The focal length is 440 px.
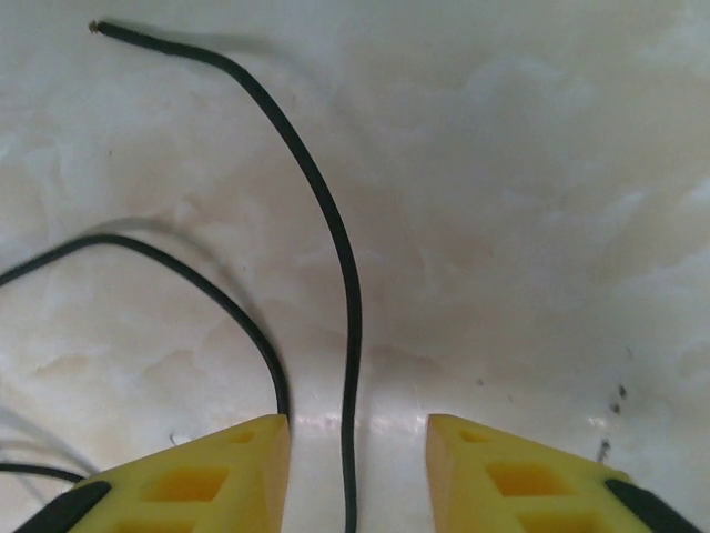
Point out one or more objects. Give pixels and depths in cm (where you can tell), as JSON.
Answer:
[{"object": "table", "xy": [533, 166], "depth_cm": 9.7}, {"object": "black cable", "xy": [345, 250]}]

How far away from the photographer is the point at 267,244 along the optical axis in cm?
11.4

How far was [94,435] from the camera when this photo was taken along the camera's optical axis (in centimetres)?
13.8

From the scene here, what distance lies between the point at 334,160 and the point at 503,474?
7.6cm

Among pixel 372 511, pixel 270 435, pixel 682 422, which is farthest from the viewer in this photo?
pixel 372 511

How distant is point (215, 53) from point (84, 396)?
0.361 ft

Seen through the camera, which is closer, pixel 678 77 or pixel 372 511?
pixel 678 77

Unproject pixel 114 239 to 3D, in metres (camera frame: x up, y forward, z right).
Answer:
(0.009, 0.123, -0.068)

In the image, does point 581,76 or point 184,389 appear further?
point 184,389

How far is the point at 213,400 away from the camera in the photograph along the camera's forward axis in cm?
12.6

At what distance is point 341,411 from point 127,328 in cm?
6.8

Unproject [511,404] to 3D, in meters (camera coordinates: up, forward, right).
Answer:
(-0.033, 0.108, 0.039)

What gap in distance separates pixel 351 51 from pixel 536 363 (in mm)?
86

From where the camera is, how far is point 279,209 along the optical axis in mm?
111

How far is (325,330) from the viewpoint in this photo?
0.115 meters

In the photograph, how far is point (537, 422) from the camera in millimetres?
107

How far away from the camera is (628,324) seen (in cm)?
9.9

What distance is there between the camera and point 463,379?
109 mm
